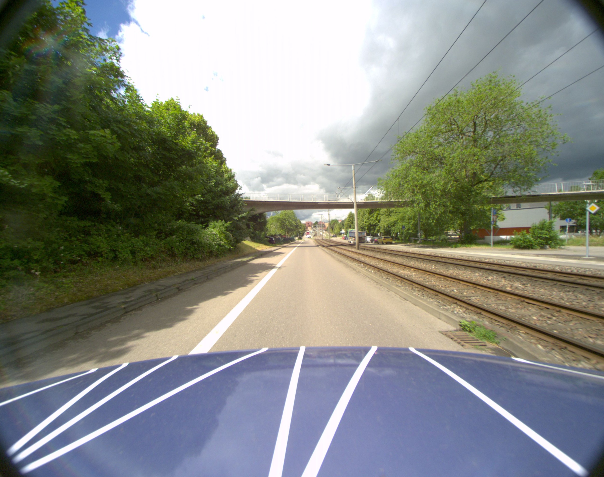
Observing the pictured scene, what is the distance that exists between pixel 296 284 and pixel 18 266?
23.2 ft

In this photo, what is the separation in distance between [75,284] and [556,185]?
133ft

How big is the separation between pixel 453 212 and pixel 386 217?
17920 millimetres

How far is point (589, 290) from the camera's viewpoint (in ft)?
17.1

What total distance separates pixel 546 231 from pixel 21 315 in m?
30.8

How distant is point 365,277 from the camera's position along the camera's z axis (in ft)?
27.5

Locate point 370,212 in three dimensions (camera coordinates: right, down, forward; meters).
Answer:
(17.44, -7.21, 54.82)

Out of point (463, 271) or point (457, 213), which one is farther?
point (457, 213)

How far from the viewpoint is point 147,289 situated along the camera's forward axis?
700 cm

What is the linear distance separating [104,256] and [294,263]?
9623 millimetres

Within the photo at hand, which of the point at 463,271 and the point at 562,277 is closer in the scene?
the point at 562,277

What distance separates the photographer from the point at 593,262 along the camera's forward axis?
11013 mm

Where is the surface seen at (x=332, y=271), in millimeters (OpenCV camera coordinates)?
(1465, 1521, 10516)

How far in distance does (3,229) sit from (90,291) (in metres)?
2.18

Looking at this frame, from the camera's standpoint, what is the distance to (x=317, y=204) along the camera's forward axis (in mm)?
35248

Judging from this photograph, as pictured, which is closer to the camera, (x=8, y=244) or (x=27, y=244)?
(x=8, y=244)

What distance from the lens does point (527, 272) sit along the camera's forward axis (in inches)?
321

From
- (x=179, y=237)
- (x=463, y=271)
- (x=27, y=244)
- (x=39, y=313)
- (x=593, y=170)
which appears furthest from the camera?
(x=593, y=170)

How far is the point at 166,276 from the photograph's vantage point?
8683mm

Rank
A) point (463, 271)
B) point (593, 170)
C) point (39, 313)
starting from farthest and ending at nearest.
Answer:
point (593, 170) > point (463, 271) > point (39, 313)

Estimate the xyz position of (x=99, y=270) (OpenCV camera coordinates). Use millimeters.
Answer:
(-6520, 945, 6790)

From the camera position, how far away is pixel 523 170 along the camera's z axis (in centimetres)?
1993

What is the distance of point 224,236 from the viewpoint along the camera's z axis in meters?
15.6
